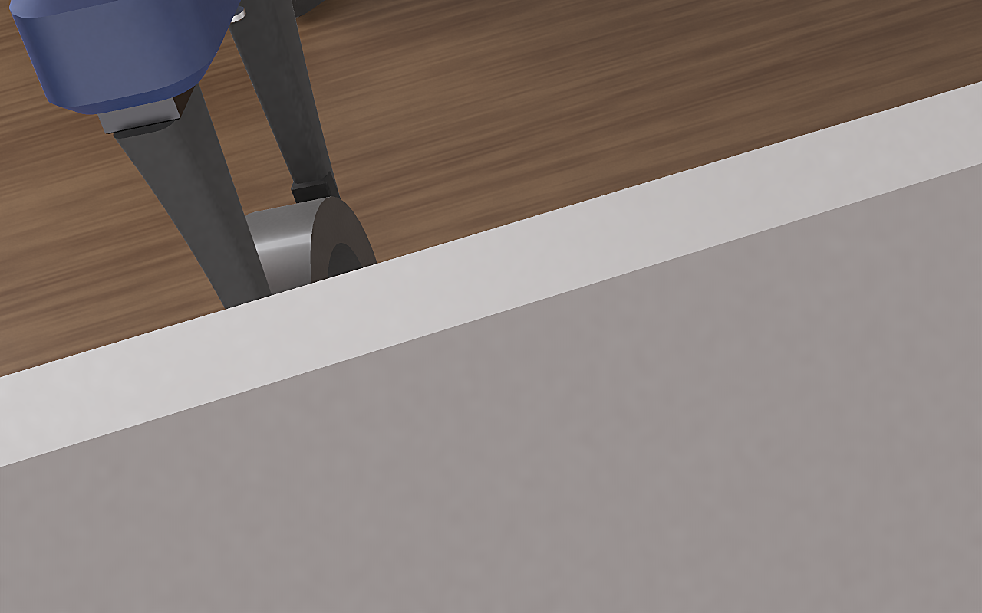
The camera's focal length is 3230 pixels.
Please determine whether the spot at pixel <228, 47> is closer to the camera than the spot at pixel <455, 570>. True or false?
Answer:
false
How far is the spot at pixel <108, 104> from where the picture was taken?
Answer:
65.0 centimetres or so.
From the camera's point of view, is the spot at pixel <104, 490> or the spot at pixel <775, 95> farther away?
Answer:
I'd go with the spot at pixel <775, 95>.
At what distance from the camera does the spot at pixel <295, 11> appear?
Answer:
112.1 centimetres.
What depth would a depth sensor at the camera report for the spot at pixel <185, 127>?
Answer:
I'd say 66.1 centimetres.
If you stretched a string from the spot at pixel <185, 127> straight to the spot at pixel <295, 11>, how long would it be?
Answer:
Somewhere around 46.5 centimetres.
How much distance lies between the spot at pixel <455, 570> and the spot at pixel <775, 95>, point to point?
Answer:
Best guess: 50.6 centimetres.
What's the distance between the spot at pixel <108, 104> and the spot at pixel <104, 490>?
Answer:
About 11.5 centimetres.
